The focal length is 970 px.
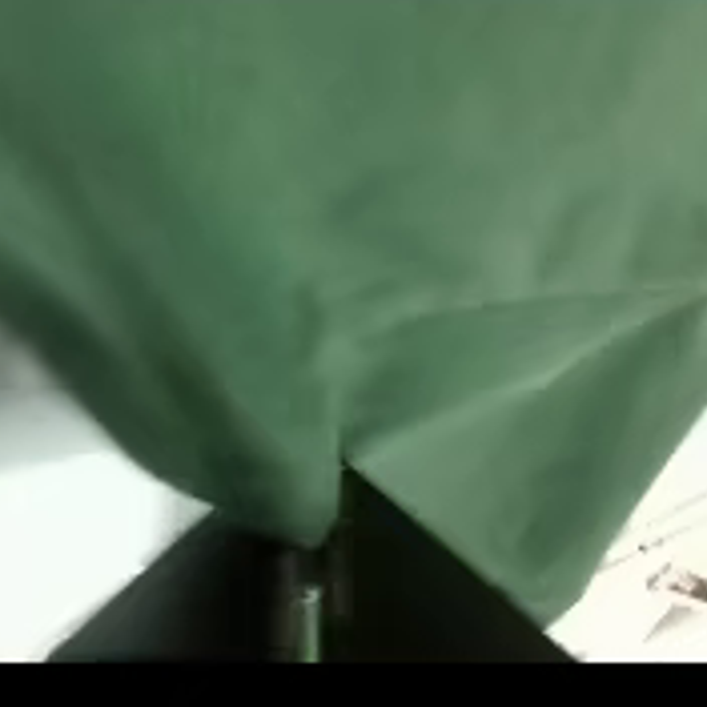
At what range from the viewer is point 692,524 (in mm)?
404

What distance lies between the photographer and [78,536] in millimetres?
168

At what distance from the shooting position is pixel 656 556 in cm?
40.1

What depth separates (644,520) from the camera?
0.38m

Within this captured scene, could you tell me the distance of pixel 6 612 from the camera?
17.1cm

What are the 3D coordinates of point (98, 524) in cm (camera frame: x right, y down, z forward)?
(-4.5, 3.0, 16.9)

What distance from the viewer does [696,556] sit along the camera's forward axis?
40.0cm

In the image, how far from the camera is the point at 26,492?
0.15 meters

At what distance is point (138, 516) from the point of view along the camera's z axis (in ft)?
0.57

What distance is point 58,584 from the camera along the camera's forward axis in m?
0.17
